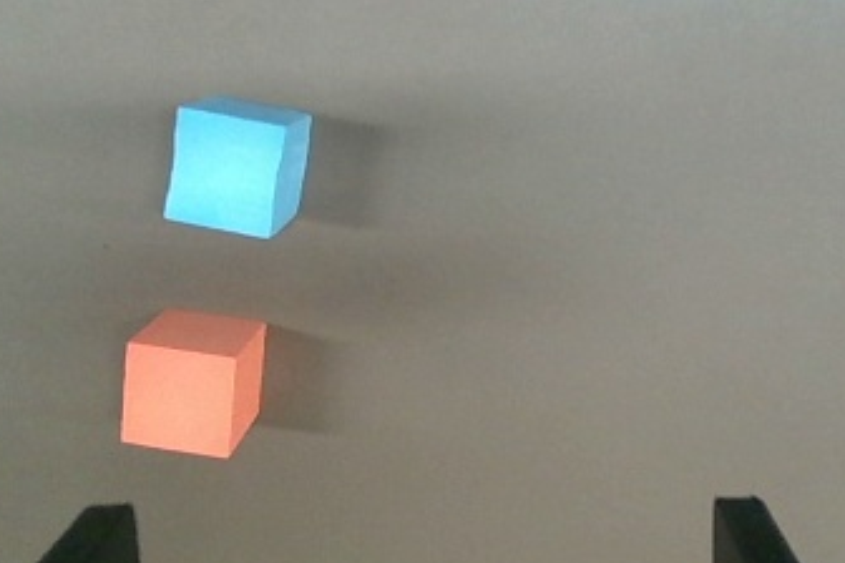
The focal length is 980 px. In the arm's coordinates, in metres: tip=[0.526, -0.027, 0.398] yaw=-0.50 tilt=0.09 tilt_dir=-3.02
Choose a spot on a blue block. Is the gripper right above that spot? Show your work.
Blue block: at (237, 182)
Spot straight below the gripper: (518, 147)
Offset right in the image: about -0.143 m
Offset up in the image: about -0.007 m
Image right, in the arm's axes = (cos(yaw), sin(yaw)) = (cos(-0.50), sin(-0.50)) = (0.878, -0.479)
Image up, in the arm's axes = (-sin(yaw), cos(yaw)) = (0.479, 0.878)
Move = offset right * image right + offset up * image up = -0.143 * (0.878, -0.479) + (-0.007) * (0.479, 0.878) = (-0.129, 0.062) m
Target = tip + move = (0.526, -0.027) + (-0.129, 0.062) = (0.397, 0.035) m
Distance to move = sqrt((-0.129)^2 + 0.062^2) = 0.143 m
Lined up (within 0.02 m)? 0.143 >= 0.02, so no
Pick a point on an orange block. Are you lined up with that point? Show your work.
Orange block: at (192, 385)
Spot straight below the gripper: (518, 147)
Offset right in the image: about -0.178 m
Offset up in the image: about -0.122 m
Image right, in the arm's axes = (cos(yaw), sin(yaw)) = (cos(-0.50), sin(-0.50)) = (0.878, -0.479)
Image up, in the arm's axes = (-sin(yaw), cos(yaw)) = (0.479, 0.878)
Move = offset right * image right + offset up * image up = -0.178 * (0.878, -0.479) + (-0.122) * (0.479, 0.878) = (-0.215, -0.022) m
Target = tip + move = (0.526, -0.027) + (-0.215, -0.022) = (0.311, -0.049) m
Distance to move = sqrt((-0.215)^2 + (-0.022)^2) = 0.216 m
Lined up (within 0.02 m)? 0.216 >= 0.02, so no
